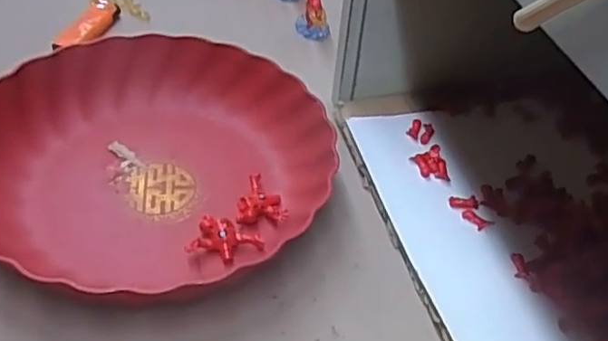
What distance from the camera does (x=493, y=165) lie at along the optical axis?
1.579ft

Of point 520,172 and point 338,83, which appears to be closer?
point 520,172

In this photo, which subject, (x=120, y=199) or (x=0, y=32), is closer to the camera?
(x=120, y=199)

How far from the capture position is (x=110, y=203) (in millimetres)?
462

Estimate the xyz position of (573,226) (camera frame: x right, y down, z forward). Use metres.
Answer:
(0.192, 0.040, 0.434)

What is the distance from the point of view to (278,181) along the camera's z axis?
48.7 cm

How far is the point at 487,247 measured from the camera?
1.428 feet

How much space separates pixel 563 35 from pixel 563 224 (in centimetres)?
23.4

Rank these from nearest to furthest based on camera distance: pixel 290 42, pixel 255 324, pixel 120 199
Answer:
pixel 255 324 < pixel 120 199 < pixel 290 42

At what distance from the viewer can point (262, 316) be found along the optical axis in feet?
1.324

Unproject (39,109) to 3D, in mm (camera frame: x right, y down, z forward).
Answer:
(-200, -46, 500)

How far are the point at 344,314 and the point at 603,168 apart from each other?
25.1 cm

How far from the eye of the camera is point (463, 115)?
0.532 meters

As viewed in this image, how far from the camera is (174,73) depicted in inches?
21.21

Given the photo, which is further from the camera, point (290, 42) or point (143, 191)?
point (290, 42)

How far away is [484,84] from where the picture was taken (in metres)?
0.554

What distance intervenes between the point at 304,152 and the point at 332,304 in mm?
126

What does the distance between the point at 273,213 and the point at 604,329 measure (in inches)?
9.20

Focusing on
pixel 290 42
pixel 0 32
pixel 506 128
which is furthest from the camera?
pixel 0 32

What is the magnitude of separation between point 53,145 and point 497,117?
14.13 inches

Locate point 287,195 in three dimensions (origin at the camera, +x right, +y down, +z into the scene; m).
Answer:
(-0.012, 0.019, 0.475)

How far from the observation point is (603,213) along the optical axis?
44.6cm

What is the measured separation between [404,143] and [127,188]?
0.215m
